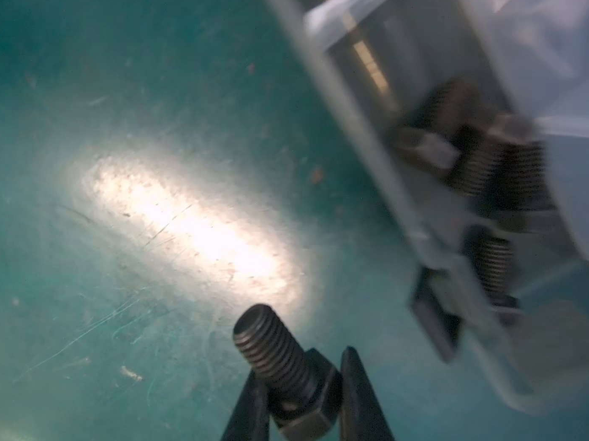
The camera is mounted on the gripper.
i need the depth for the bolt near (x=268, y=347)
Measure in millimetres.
Roughly 72 millimetres from the viewpoint.
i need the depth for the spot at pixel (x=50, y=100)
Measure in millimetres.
Roughly 130 millimetres from the viewpoint.
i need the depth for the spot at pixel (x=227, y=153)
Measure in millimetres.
Roughly 133 millimetres from the viewpoint.
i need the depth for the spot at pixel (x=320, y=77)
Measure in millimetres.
Roughly 122 millimetres from the viewpoint.
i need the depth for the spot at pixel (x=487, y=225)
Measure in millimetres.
Roughly 138 millimetres from the viewpoint.
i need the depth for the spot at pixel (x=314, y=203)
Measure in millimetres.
Roughly 138 millimetres from the viewpoint.
